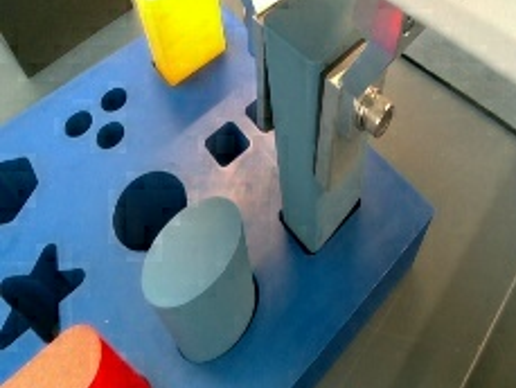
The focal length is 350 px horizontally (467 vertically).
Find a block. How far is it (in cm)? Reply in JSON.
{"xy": [179, 10], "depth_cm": 22.7}
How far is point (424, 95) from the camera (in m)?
0.309
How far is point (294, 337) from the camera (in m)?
0.171
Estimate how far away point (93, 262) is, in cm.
19.2
